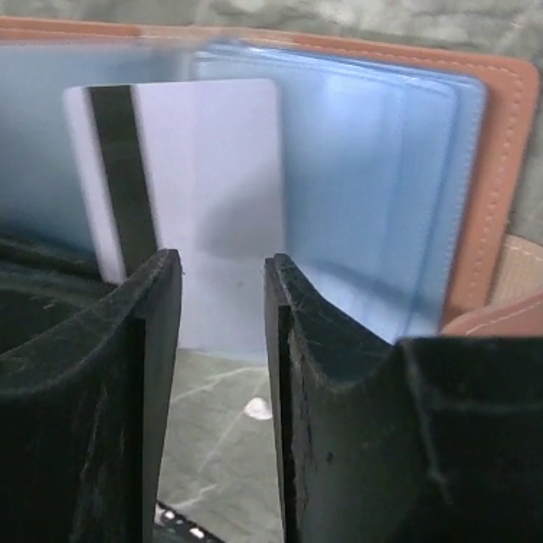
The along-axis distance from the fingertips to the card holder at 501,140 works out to 1.0 centimeters.
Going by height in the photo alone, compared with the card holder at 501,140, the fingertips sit lower.
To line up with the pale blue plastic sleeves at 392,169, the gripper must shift right.
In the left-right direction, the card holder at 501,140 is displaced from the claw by 6.2 centimeters to the right.
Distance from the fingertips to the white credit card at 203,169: 2.6 centimeters.
